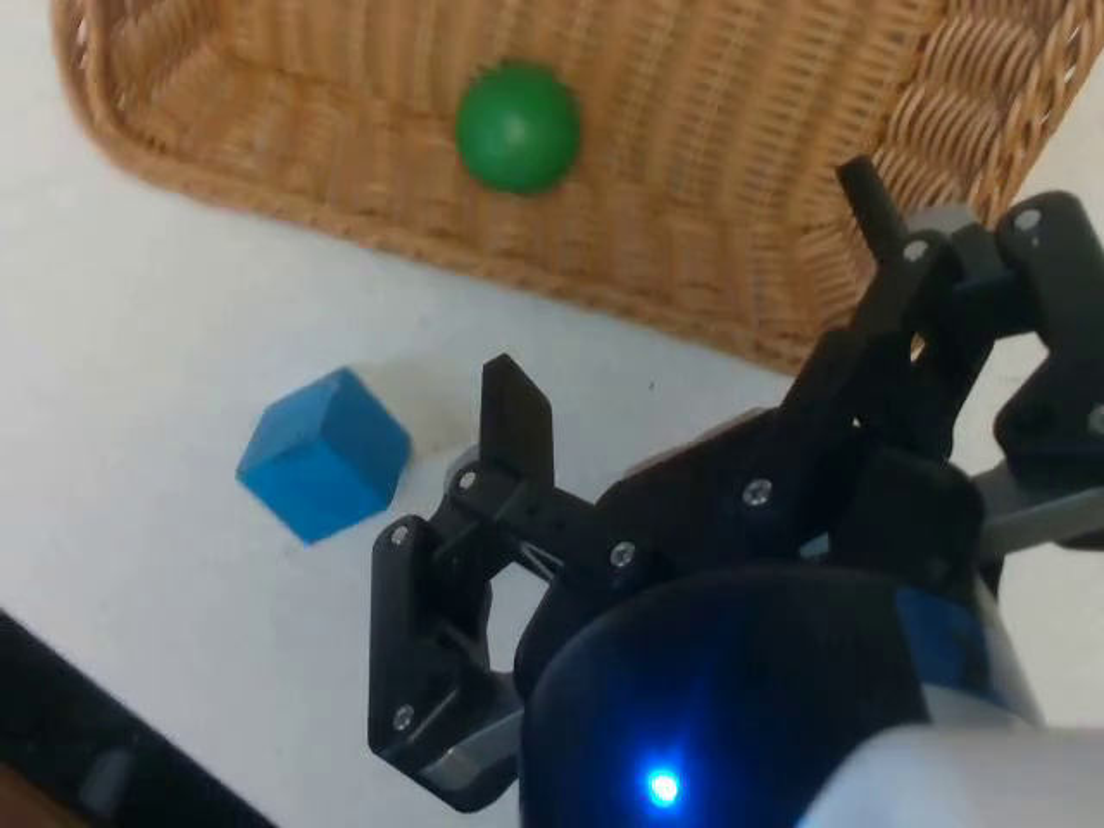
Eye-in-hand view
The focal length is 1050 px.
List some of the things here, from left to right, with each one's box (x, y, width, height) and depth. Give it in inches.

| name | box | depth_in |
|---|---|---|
| wicker basket | [52, 0, 1052, 369] | 15.5 |
| blue cube | [236, 369, 175, 174] | 17.3 |
| green ball | [455, 62, 126, 133] | 13.4 |

